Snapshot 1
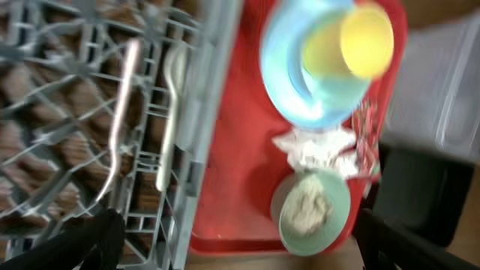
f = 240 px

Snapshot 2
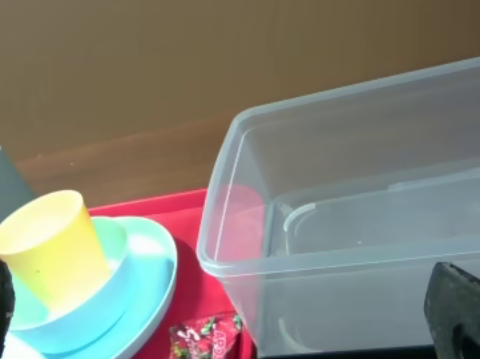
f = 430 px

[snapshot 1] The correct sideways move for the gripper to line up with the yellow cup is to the right.
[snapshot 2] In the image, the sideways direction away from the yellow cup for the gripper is right.
